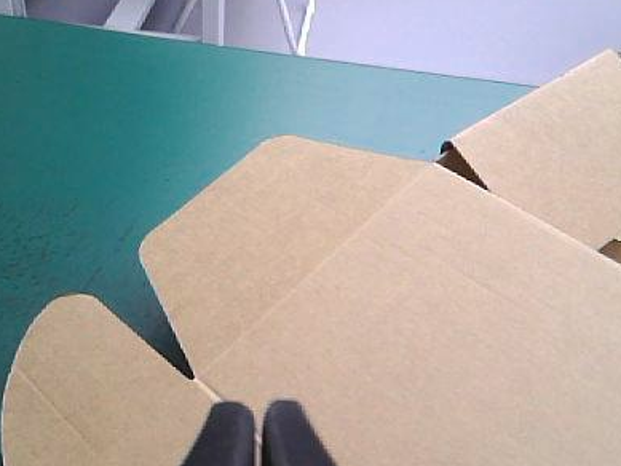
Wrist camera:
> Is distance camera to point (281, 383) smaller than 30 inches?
Yes.
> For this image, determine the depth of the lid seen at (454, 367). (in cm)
37.1 centimeters.
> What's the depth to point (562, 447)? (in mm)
344 millimeters.
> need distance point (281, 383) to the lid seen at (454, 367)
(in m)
0.081 meters.
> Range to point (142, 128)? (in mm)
631 millimeters.
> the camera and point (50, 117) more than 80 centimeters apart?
No.
